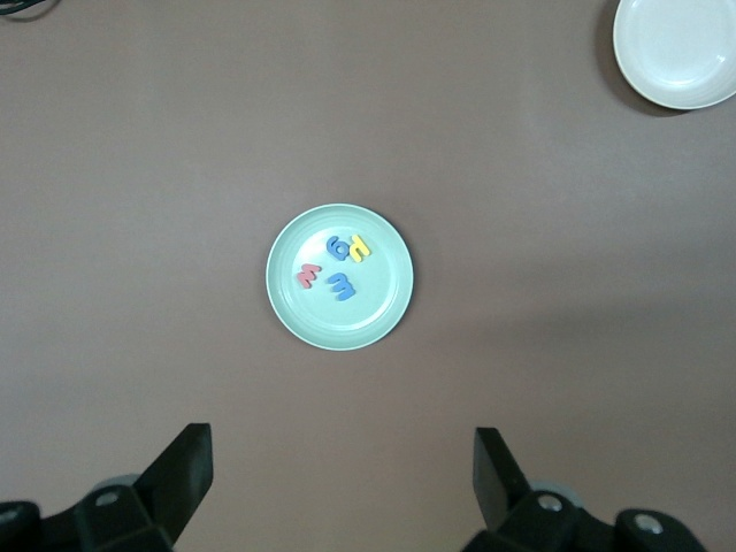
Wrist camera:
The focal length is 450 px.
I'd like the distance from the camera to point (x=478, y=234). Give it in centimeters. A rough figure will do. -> It's roughly 62 cm from the lens.
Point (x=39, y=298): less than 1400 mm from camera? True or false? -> True
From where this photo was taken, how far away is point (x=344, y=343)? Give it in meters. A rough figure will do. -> I'd estimate 0.62 m.
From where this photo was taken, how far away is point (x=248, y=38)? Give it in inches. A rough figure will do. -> The camera is 24 in from point (x=248, y=38).
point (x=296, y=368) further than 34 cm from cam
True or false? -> True
